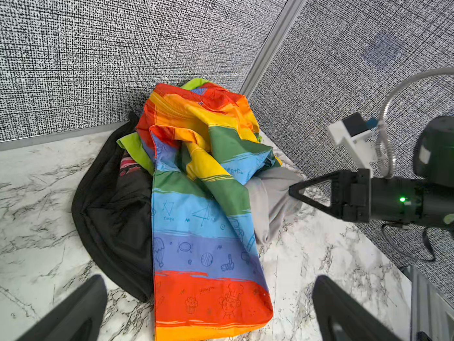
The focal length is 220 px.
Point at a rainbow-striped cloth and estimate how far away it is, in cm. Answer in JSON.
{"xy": [198, 129], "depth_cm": 38.1}
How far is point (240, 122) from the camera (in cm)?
47.8
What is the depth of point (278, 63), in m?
0.74
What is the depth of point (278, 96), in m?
0.77
